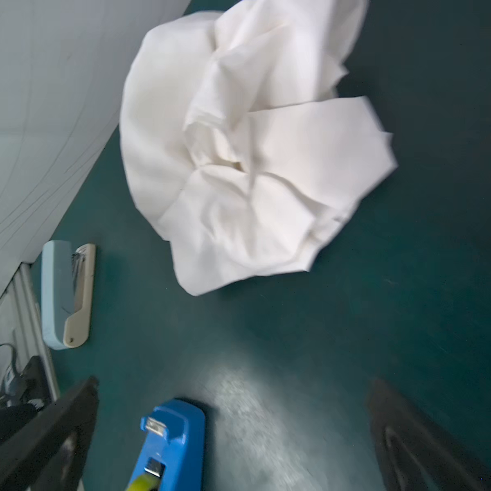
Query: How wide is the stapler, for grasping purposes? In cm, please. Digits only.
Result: 8
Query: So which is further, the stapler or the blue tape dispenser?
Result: stapler
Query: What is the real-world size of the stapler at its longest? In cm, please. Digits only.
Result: 16
